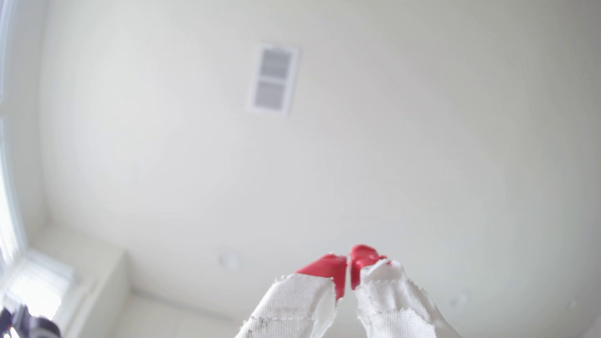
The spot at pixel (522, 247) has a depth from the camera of 144.5 centimetres.
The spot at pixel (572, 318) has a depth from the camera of 165.7 centimetres.
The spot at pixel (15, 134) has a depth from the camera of 113.1 centimetres.
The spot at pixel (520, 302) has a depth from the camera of 158.9 centimetres.
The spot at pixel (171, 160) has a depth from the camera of 137.1 centimetres.
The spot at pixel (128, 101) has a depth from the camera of 127.9 centimetres.
